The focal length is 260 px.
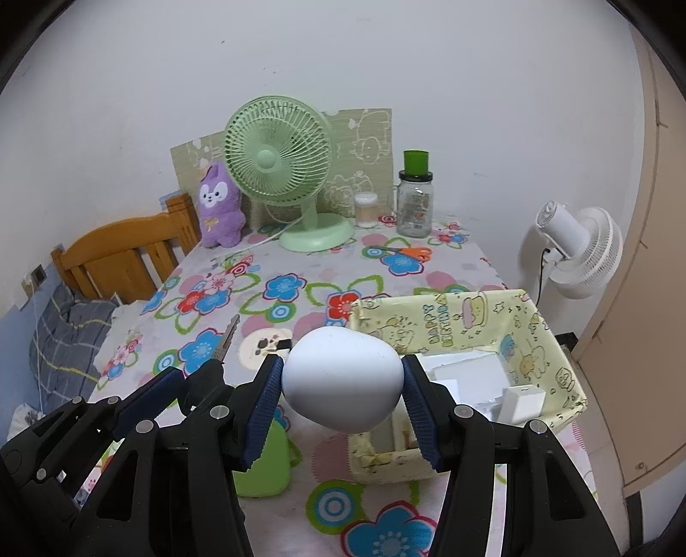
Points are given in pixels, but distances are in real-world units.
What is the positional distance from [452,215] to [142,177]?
3.021ft

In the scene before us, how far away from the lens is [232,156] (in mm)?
409

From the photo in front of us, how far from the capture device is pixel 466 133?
1.718 ft

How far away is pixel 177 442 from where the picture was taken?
6.1 centimetres

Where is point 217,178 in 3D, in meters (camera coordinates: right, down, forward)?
(-0.310, -0.289, 0.564)

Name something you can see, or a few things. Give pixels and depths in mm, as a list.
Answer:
- white egg [343,377]: 107 mm
- box [536,326]: 211 mm

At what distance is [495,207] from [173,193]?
37.21 inches

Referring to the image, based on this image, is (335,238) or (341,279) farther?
(335,238)

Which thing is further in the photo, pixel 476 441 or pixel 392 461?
pixel 392 461

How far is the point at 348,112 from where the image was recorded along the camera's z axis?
517 mm

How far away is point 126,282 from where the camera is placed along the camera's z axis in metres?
0.777

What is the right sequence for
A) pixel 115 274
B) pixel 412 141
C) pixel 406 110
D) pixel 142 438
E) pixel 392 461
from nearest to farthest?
pixel 142 438
pixel 392 461
pixel 406 110
pixel 412 141
pixel 115 274

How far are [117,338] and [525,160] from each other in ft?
3.854

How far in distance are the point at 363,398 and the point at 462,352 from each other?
0.762ft

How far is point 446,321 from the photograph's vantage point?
263 mm

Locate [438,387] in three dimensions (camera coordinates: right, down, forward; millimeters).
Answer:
(37, 36, 90)

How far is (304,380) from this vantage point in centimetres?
10.9

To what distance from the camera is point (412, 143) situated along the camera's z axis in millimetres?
557
